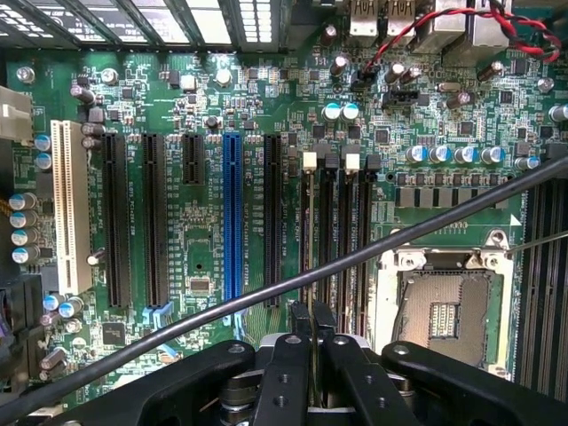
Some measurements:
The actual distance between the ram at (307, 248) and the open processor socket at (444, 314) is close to 85 mm.
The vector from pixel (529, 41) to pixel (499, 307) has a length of 144 mm.
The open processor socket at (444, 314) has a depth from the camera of 193 mm.
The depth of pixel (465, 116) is 185 mm.
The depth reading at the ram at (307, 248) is 188 mm.
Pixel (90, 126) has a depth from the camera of 170 mm.
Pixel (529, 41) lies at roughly 181 mm from the camera.
